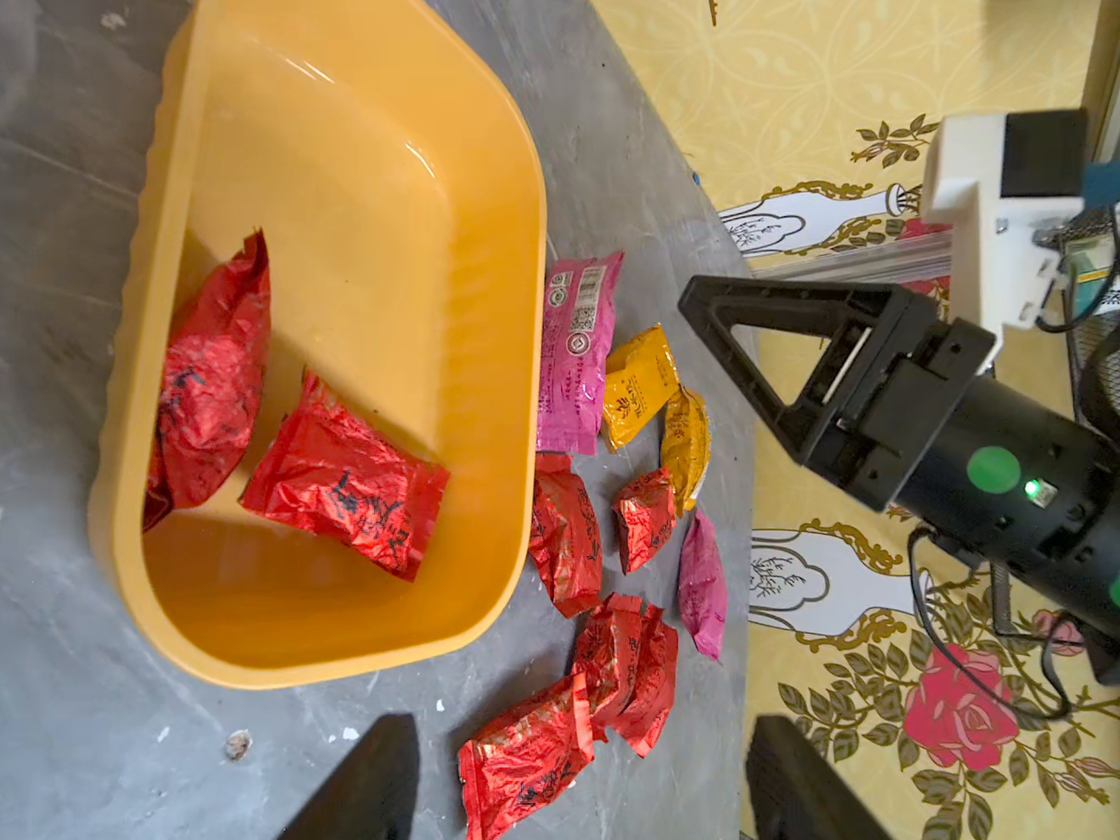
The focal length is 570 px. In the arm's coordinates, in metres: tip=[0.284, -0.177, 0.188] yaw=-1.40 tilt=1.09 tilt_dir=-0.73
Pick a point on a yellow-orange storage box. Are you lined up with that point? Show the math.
Yellow-orange storage box: at (354, 195)
Going straight down, the gripper lands at: (214, 643)
Error right in the image ~ 0.077 m
Error up in the image ~ 0.174 m
Image right, in the arm's axes = (cos(yaw), sin(yaw)) = (cos(-1.40), sin(-1.40)) = (0.170, -0.985)
Image up, in the arm's axes = (-sin(yaw), cos(yaw)) = (0.985, 0.170)
Move = error right * image right + error up * image up = 0.077 * (0.170, -0.985) + 0.174 * (0.985, 0.170) = (0.184, -0.046) m
New position = tip + move = (0.284, -0.177) + (0.184, -0.046) = (0.468, -0.223) m
Distance to move = sqrt(0.184**2 + (-0.046)**2) = 0.190 m
Lined up (within 0.02 m)? 0.190 >= 0.02, so no
